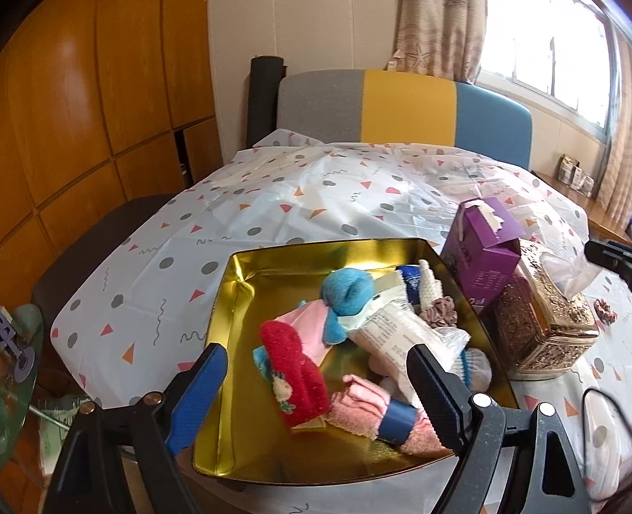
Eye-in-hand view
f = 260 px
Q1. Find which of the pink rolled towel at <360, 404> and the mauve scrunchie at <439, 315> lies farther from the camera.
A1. The mauve scrunchie

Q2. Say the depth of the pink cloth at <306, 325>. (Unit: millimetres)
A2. 249 millimetres

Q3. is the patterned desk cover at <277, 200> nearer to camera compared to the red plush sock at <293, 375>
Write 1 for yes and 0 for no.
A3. 0

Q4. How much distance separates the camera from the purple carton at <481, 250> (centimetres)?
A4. 22.7 centimetres

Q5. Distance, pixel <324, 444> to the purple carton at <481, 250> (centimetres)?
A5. 24.5 centimetres

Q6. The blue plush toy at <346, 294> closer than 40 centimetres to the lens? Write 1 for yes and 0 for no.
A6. 1

